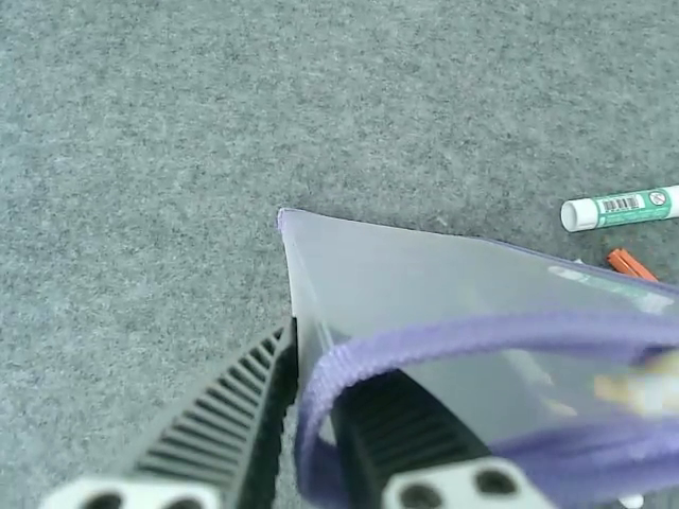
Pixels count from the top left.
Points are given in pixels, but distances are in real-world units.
Operator: Now find how far the spot at pixel (313, 116) is from the spot at pixel (36, 177).
Robot: 0.187 meters
Operator: Find the distance between the spot at pixel (399, 83) and the camera.
Robot: 0.343 meters
Operator: What's the distance from my viewpoint to the spot at pixel (313, 116)?
Robot: 0.333 meters
Operator: Between the spot at pixel (22, 115) and the spot at pixel (82, 362), which is at greater depth?
Robot: the spot at pixel (22, 115)
